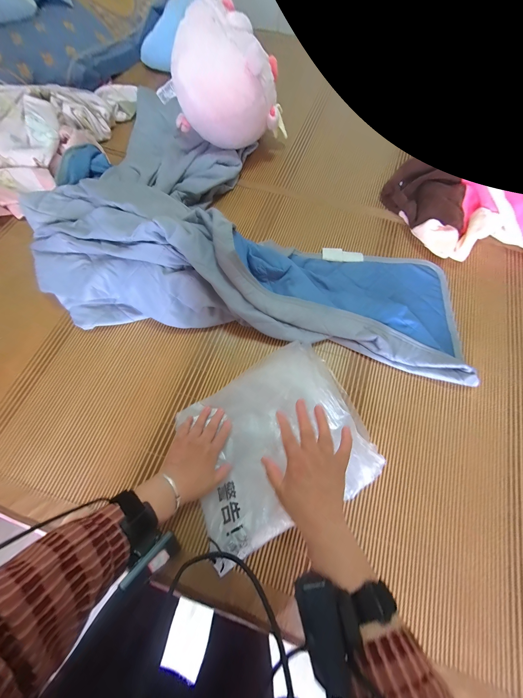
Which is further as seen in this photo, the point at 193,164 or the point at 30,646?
the point at 193,164

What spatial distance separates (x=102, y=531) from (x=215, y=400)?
0.775 feet

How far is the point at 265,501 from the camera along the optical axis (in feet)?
1.151

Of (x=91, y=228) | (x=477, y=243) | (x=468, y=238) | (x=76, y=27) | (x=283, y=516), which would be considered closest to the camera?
(x=283, y=516)

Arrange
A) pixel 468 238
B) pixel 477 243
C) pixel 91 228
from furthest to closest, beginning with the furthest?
pixel 477 243, pixel 468 238, pixel 91 228

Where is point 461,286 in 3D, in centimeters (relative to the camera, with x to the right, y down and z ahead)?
(48.0, -14.9, 53.4)

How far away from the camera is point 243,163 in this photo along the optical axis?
652 millimetres

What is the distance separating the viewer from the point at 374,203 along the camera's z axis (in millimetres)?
614

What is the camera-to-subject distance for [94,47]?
74.2cm

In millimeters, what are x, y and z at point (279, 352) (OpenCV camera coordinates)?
(32, 6, 400)

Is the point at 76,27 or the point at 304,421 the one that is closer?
the point at 304,421

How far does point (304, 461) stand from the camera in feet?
0.968

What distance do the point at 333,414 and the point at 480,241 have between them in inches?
23.75

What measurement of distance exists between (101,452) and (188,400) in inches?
9.28

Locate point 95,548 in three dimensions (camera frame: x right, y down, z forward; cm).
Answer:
(-17.7, 21.3, 23.8)

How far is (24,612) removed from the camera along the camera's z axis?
18.7 centimetres

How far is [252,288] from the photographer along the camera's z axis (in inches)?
17.21

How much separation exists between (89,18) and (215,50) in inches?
25.59

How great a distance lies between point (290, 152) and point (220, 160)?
0.237 meters

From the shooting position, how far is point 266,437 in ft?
1.328

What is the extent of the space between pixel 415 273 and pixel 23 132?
3.473 feet

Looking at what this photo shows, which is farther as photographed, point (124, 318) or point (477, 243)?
point (477, 243)

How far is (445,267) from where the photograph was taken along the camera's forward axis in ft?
1.793
